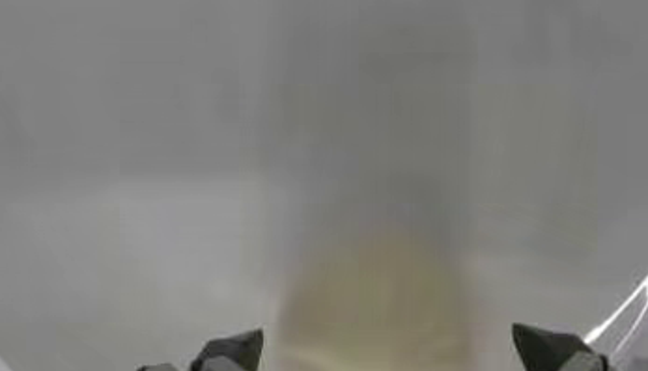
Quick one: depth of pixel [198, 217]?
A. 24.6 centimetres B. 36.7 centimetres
A
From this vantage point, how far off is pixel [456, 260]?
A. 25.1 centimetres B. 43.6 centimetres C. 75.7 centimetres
A
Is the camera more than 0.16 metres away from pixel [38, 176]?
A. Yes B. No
A
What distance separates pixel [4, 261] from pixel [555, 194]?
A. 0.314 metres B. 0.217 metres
B
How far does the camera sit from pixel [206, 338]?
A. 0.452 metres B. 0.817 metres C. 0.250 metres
C
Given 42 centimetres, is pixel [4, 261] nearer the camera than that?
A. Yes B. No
A
